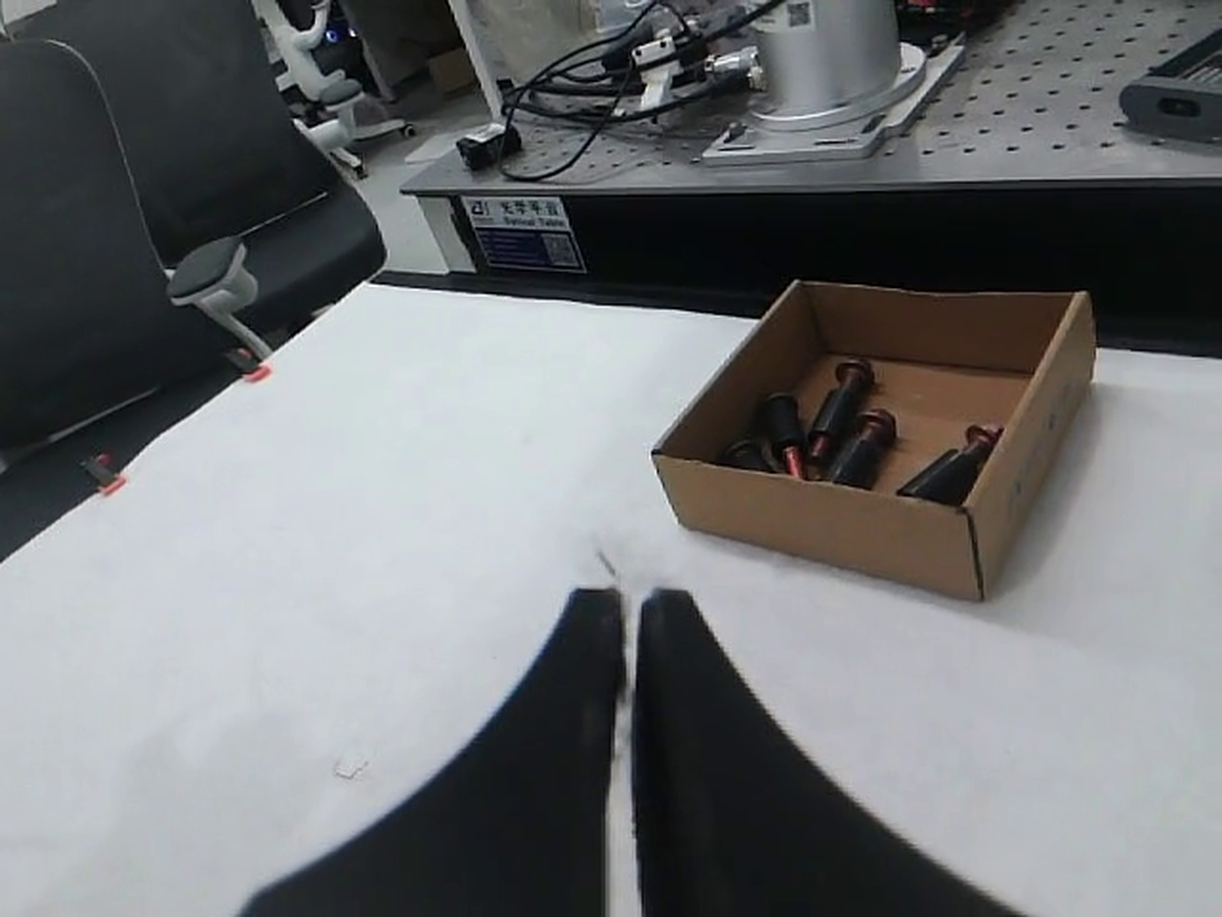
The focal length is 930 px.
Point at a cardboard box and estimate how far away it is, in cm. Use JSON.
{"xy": [978, 358], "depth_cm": 47.8}
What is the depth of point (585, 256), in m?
0.763
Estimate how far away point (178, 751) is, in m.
0.453
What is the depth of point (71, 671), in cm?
53.1
